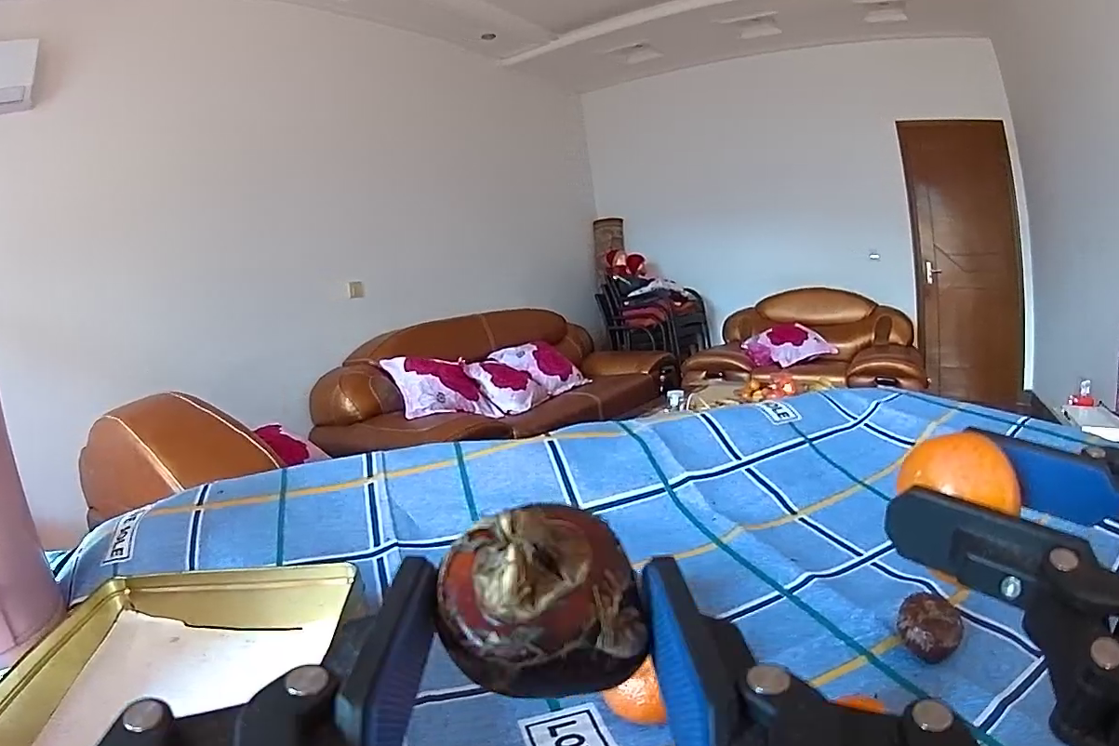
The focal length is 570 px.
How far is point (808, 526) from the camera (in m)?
0.385
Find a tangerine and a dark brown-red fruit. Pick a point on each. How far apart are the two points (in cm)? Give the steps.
Tangerine: pixel (634, 700), depth ≈ 22.0 cm
Dark brown-red fruit: pixel (536, 604), depth ≈ 9.9 cm
Offset across the image ≈ 9.4 cm
Depth offset = 22.0 - 9.9 = 12.1 cm
Total distance = √(offset across the image² + depth offset²) = √(9.4² + 12.1²) = 15.3 cm
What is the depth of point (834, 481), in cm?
43.1
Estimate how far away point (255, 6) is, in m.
2.087
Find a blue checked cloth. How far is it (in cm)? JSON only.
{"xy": [768, 515], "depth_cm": 40.8}
